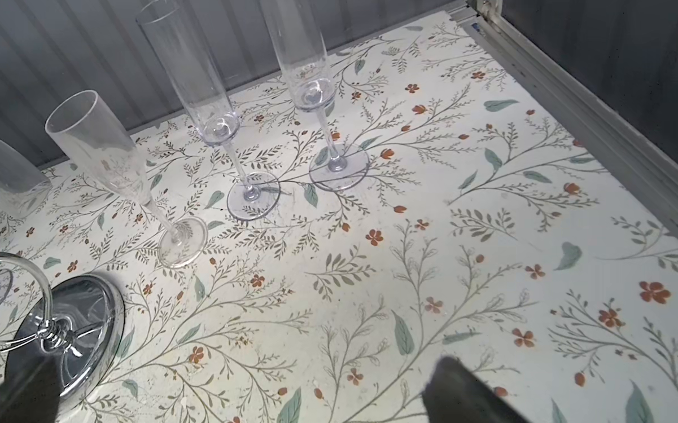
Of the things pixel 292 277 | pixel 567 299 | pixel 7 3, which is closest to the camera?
pixel 567 299

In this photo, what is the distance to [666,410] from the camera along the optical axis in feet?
1.02

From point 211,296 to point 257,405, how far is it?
114 millimetres

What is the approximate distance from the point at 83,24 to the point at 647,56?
0.68 meters

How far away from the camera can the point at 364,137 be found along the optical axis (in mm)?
488

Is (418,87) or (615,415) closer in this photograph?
(615,415)

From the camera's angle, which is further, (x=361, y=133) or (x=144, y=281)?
(x=361, y=133)

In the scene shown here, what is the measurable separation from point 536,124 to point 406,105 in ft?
0.44

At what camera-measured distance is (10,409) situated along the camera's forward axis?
0.207 ft

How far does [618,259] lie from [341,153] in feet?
0.83

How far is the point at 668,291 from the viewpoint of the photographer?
349 millimetres

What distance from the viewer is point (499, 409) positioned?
0.09 metres

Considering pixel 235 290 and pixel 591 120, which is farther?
pixel 591 120

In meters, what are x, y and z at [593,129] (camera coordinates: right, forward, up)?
(0.251, 0.462, 0.084)

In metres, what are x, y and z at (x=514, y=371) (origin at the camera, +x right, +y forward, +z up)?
(0.119, 0.332, -0.106)

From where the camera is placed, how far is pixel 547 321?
0.35 m

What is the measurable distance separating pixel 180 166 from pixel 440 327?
388mm

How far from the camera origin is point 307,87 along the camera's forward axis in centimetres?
35.3

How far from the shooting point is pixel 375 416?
0.33 m

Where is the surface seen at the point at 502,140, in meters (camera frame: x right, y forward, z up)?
(0.162, 0.447, 0.073)

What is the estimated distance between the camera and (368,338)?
359 mm

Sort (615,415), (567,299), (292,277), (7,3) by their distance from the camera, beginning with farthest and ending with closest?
(7,3) → (292,277) → (567,299) → (615,415)

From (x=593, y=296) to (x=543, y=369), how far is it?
2.65 inches
